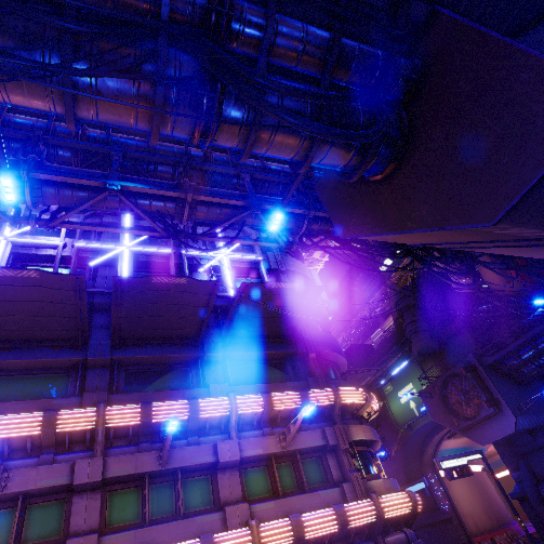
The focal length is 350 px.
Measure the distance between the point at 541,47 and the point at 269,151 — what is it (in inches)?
293

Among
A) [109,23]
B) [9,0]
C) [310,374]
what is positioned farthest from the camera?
[310,374]

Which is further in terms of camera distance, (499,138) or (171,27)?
(499,138)

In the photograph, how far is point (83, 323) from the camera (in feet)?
45.8

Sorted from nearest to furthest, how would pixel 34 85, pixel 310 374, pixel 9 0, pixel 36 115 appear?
pixel 9 0 < pixel 34 85 < pixel 36 115 < pixel 310 374

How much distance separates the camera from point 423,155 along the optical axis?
8.31 m

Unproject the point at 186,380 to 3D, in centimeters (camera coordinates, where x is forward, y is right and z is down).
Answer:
(1586, -400, 504)

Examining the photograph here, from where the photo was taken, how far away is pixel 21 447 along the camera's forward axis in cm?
1168

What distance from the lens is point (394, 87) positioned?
850cm

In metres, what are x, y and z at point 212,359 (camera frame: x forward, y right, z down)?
(16.49, -2.90, 4.24)

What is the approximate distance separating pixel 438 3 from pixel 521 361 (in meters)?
27.9

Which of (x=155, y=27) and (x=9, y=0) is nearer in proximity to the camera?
(x=9, y=0)

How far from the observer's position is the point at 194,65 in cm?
672

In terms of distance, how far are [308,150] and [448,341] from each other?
3578 centimetres

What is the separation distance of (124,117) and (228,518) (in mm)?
12924

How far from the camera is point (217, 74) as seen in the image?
6.39 meters

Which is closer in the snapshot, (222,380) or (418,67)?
(418,67)

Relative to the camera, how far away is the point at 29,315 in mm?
12880

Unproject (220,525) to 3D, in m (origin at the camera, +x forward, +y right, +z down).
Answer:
(11.89, -1.84, 8.87)

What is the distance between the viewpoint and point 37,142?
38.4ft

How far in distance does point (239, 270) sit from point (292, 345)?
589cm

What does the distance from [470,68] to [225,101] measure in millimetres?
5076

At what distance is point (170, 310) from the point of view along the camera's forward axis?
14724 millimetres
